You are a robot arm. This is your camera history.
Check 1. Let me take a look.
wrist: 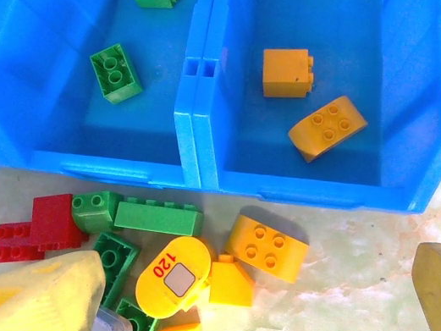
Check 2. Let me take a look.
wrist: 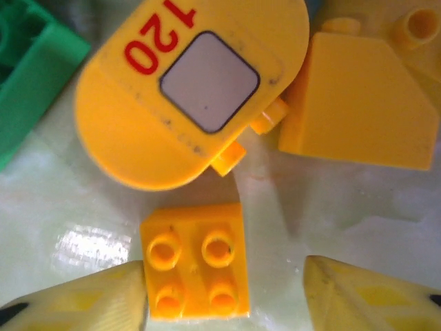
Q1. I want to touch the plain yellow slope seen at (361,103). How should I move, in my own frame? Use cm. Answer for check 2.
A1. right: 3.1, up: 5.9, back: 0.7

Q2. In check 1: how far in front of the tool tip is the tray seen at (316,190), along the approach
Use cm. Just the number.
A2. 12.3

